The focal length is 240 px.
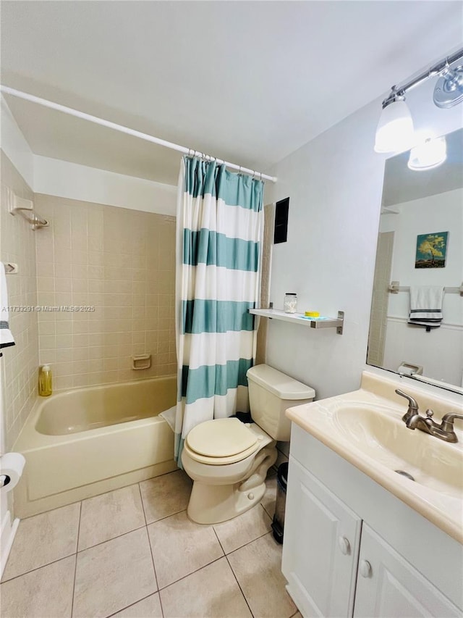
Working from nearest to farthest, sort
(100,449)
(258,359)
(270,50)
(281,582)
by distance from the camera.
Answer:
(270,50) < (281,582) < (100,449) < (258,359)

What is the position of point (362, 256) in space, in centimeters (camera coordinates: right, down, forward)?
(66, -27, 123)

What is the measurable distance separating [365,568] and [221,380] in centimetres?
109

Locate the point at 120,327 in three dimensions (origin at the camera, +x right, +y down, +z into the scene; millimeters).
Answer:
(-1000, 163, 2188)

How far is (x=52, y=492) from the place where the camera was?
4.65 ft

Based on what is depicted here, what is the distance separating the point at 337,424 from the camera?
914mm

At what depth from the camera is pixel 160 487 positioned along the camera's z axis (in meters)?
1.62

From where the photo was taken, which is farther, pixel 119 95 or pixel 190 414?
pixel 190 414

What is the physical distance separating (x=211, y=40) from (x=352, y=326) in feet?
4.43

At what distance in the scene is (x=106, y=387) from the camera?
2129 mm

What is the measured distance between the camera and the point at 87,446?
1476mm

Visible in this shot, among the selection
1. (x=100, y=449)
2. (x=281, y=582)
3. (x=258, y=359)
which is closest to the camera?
(x=281, y=582)

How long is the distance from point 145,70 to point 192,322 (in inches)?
47.9

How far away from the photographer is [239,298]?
171 centimetres

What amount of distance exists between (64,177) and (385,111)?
2134 millimetres

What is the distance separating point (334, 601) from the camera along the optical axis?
827 millimetres

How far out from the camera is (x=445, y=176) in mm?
956

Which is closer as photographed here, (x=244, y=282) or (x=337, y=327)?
(x=337, y=327)

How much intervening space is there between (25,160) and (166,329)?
5.22 ft

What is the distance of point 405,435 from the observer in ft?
3.00

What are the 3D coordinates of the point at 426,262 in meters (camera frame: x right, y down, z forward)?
(0.81, -0.19, 1.01)

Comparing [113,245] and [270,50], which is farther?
[113,245]

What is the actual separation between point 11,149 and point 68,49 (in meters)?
0.72
